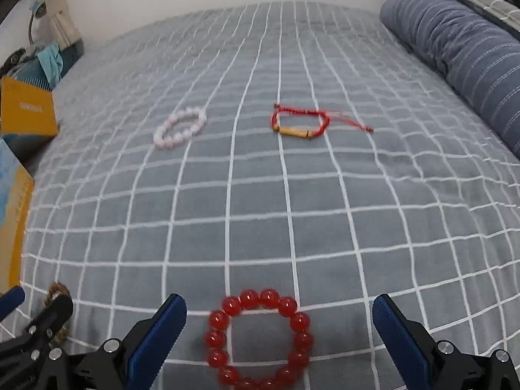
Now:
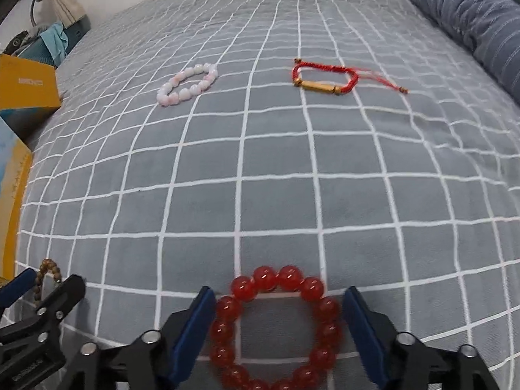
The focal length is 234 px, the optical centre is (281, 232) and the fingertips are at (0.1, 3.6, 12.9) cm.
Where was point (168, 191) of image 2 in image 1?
[168, 228]
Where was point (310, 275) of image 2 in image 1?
[285, 295]
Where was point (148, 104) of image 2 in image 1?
[145, 144]
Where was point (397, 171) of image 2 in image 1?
[359, 206]
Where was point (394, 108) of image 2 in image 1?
[360, 148]
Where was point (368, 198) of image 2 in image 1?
[333, 231]
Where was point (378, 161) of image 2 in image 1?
[343, 199]
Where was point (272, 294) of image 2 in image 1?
[255, 310]
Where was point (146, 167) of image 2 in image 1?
[148, 206]
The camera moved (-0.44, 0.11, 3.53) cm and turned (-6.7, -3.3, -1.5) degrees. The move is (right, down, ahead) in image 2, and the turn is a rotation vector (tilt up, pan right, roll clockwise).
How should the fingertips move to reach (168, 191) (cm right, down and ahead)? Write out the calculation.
Match in image 1: (168, 228)
Lens distortion: noticeable, but triangulation still works here
Without the rotation = (168, 228) rotated by (6.7, 3.3, 1.5) degrees = (184, 198)
Disparity in x = 184 - 168 = 16 px
Pixels from centre = 184 - 281 = -97 px
Depth = (focal length * move right - pixels from centre * move ahead) / disparity = (234 * (-0.44) - (-97) * 3.53) / 16 = (-102.96 - (-342.41)) / 16 = 239.45 / 16 = 15.0 cm
Right of the camera ~ -8.1 cm
Down from the camera ~ -2.9 cm
Offset = (right, down, depth) - fingertips = (-8.1, -2.9, 15.0) - (0.1, 3.6, 12.9) = (-8.2, -6.5, 2.1) cm
Between the fingers? no
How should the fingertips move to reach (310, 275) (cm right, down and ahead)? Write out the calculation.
Match in image 1: (285, 295)
Lens distortion: small
Without the rotation = (285, 295) rotated by (6.7, 3.3, 1.5) degrees = (297, 267)
Disparity in x = 297 - 310 = -13 px
Pixels from centre = 297 - 281 = 16 px
Depth = (focal length * move right - pixels from centre * move ahead) / disparity = (234 * (-0.44) - 16 * 3.53) / (-13) = (-102.96 - 56.48) / (-13) = -159.44 / (-13) = 12.3 cm
Right of the camera = (x - centre x) * depth / focal length = (310 - 281) * 12.3 / 234 = 1.5 cm
Down from the camera = (y - centre y) * depth / focal length = (275 - 232) * 12.3 / 234 = 2.3 cm
Offset = (right, down, depth) - fingertips = (1.5, 2.3, 12.3) - (0.1, 3.6, 12.9) = (1.4, -1.3, -0.6) cm
Between the fingers? maybe
